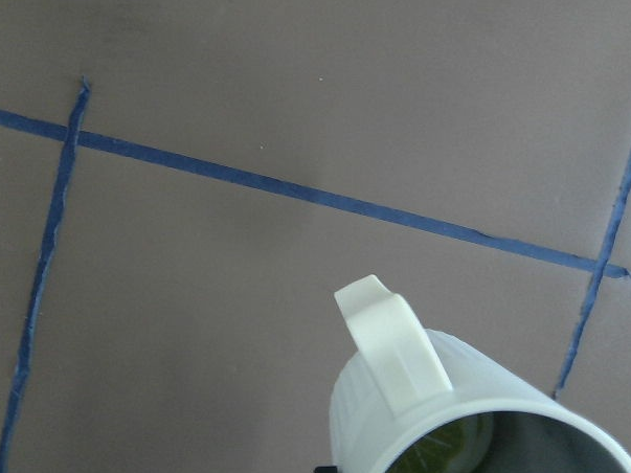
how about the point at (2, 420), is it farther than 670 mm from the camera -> No.
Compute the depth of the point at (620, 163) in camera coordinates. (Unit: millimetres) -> 376 mm.
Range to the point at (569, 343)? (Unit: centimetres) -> 39.1 cm.
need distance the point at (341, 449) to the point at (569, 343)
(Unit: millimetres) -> 303 mm.
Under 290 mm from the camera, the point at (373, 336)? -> Yes.
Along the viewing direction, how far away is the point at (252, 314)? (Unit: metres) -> 0.345 m.
